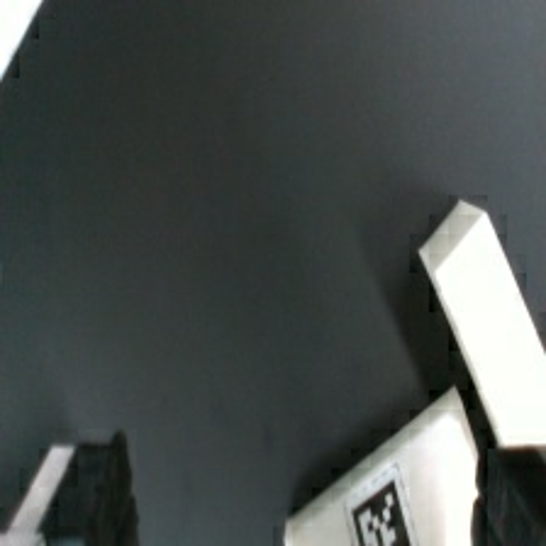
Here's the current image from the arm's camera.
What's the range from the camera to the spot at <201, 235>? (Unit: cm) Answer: 18.0 centimeters
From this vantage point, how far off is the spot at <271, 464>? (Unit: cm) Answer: 18.4 centimeters
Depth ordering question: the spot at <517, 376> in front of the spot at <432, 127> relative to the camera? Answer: yep
